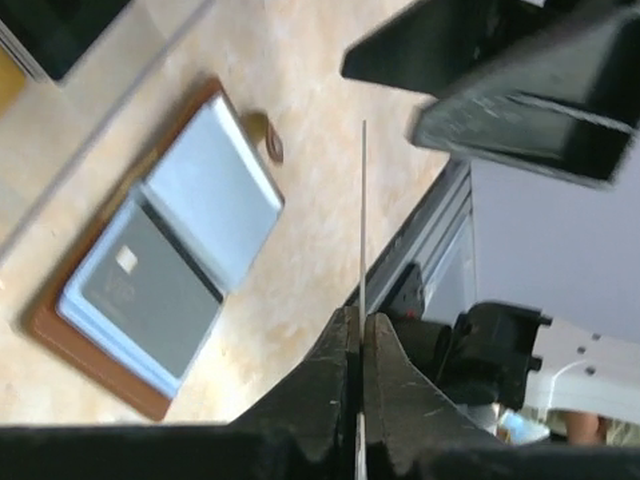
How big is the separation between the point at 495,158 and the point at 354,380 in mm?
128

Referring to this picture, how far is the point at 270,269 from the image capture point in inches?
15.48

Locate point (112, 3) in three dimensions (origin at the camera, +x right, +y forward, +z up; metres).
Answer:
(-0.081, 0.232, 0.092)

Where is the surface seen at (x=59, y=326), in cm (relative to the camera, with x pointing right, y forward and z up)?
(-11.0, 25.0, -3.7)

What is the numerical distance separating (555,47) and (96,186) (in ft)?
0.652

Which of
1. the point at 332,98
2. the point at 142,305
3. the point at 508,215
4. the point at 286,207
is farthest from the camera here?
the point at 508,215

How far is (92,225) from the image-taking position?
0.267 meters

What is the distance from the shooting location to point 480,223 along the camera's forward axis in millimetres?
797

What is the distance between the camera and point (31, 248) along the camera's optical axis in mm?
242

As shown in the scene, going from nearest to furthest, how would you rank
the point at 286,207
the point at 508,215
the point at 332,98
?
the point at 286,207 → the point at 332,98 → the point at 508,215

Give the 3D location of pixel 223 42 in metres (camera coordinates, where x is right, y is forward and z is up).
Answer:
(-0.053, 0.328, 0.110)

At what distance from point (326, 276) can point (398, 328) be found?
0.366 ft

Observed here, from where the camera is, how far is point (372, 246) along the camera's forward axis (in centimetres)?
53.4

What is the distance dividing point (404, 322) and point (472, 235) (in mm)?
315

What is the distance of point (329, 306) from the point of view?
18.60 inches

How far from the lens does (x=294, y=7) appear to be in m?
0.383

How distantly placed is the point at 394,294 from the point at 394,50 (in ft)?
1.149

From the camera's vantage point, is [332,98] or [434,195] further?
[434,195]

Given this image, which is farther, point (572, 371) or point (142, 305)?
point (572, 371)

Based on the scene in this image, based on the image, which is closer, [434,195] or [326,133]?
[326,133]

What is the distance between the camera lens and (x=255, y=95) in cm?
35.9

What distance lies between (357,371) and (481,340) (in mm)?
396

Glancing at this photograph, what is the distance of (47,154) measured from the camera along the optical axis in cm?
24.4
